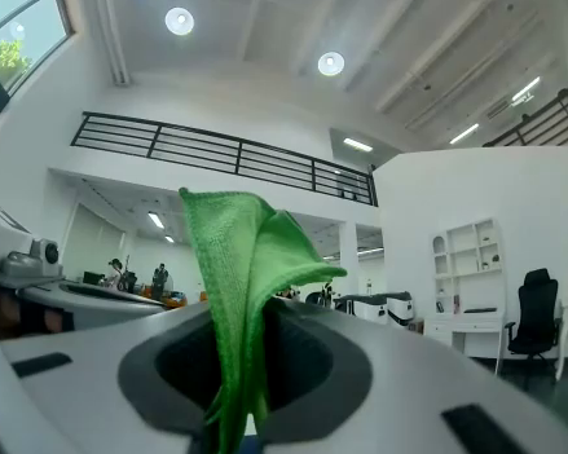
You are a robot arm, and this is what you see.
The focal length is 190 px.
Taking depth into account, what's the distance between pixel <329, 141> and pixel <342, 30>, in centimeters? 261.3 centimeters
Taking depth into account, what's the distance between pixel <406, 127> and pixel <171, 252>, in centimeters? 905.8 centimeters
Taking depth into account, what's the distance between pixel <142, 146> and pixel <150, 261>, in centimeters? 483.6 centimeters
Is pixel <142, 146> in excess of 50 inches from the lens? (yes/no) yes
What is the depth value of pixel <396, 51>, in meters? 3.286 meters
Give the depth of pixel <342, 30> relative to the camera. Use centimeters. 301.8 centimeters
